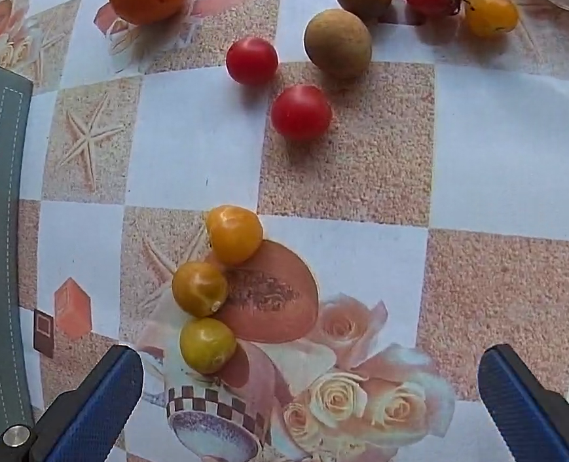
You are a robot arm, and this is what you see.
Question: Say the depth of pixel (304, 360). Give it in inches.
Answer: The depth of pixel (304, 360) is 6.0 inches.

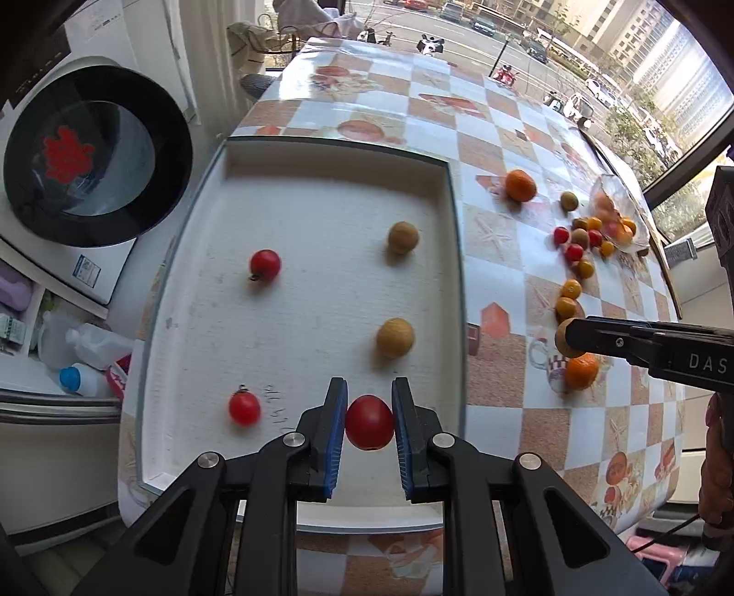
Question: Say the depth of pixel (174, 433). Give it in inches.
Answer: The depth of pixel (174, 433) is 6.2 inches.

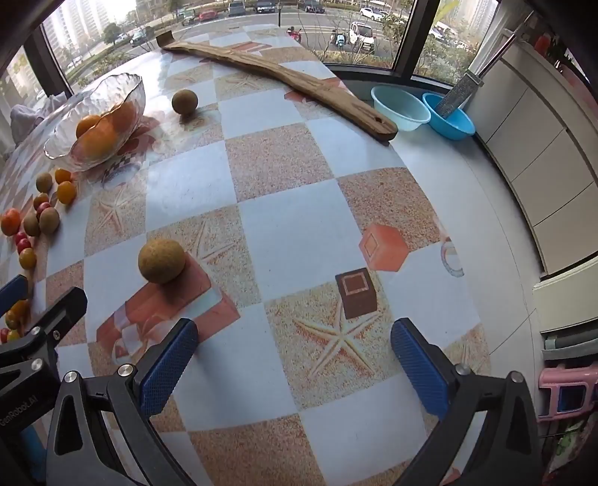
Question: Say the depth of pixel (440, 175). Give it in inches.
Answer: The depth of pixel (440, 175) is 13.3 inches.

